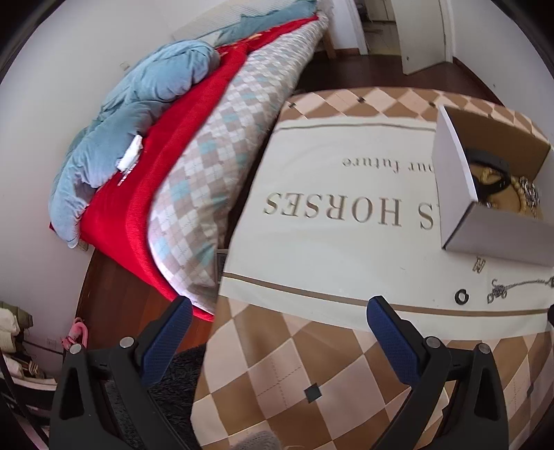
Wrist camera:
Is the spot at pixel column 107, row 211 nearer than 200 mm to the camera or not? Return a boolean.
Answer:
False
Which of these two is further from the camera: the spot at pixel column 375, row 326, the spot at pixel column 355, row 347?
Answer:
spot at pixel column 355, row 347
Length of the straight line joining the spot at pixel column 375, row 326 and the spot at pixel column 130, row 146 (mm)?
Answer:
561
